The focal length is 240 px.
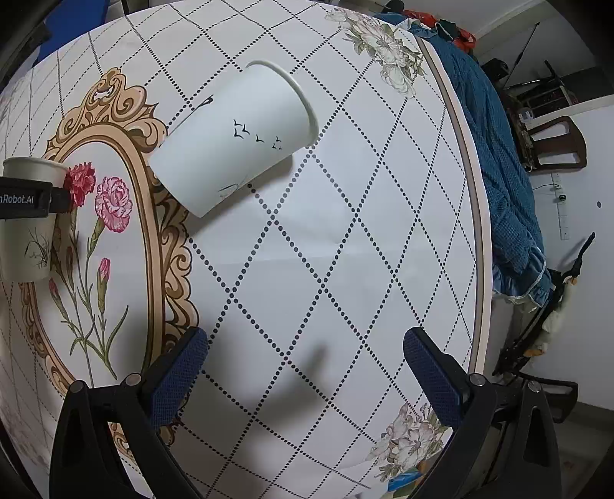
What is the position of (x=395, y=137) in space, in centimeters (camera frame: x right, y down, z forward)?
(11.1, -14.9, 24.4)

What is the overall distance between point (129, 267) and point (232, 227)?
88mm

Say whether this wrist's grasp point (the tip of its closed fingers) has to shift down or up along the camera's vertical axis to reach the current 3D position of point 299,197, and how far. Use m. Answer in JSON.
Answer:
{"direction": "up", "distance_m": 0.091}

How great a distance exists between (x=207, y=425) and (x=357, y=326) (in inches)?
6.99

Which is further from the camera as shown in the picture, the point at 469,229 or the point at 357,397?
the point at 469,229

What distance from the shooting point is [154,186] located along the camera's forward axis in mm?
144

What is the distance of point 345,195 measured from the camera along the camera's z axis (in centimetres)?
21.9

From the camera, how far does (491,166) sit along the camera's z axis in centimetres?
69.0

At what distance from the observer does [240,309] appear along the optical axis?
182 mm

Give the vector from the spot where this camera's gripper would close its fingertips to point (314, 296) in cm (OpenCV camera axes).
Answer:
(0.7, -0.5, 7.7)

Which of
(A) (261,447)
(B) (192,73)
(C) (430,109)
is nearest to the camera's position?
(B) (192,73)

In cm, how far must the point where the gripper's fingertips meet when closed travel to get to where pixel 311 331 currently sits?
8.2

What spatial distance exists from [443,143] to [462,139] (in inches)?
2.48

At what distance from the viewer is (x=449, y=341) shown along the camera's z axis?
0.943 feet

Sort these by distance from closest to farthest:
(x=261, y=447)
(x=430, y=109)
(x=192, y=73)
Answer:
(x=192, y=73)
(x=261, y=447)
(x=430, y=109)

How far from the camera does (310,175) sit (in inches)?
7.98

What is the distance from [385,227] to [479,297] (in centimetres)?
22.9

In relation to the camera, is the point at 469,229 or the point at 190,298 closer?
the point at 190,298

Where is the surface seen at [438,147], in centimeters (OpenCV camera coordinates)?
(19.2, -16.2, 27.2)

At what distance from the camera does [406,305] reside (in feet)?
0.815

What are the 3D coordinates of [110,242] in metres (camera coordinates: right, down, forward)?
(-0.146, -0.013, 0.133)

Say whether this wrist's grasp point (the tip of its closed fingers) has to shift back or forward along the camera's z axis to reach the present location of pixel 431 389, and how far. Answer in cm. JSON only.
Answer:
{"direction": "back", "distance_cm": 5.3}

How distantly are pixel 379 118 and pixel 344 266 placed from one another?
18.5cm

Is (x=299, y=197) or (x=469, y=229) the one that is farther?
(x=469, y=229)

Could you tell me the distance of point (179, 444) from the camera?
0.479 feet

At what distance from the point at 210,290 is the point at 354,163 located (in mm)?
181

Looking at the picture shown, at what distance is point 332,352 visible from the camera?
215 mm
